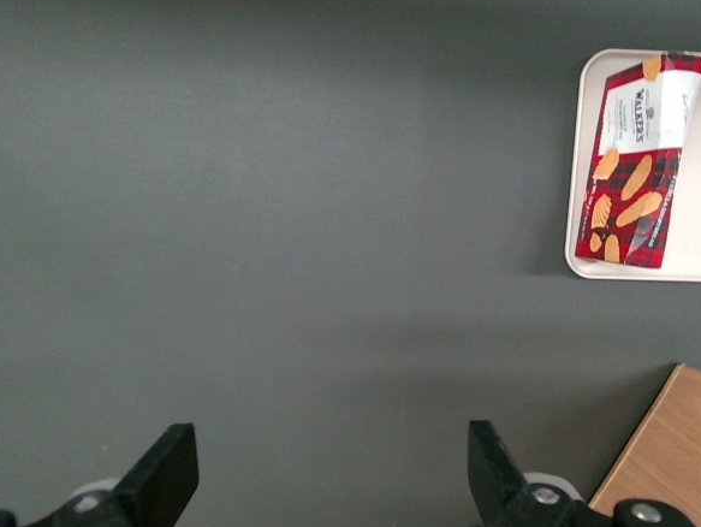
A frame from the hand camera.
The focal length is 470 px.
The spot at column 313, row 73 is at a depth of 0.55 m.
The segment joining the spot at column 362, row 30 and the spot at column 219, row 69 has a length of 0.17 m.
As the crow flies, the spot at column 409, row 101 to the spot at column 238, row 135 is 0.20 m.
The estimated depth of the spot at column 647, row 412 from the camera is 0.58 m.
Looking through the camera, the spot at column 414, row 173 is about 0.56 m away.
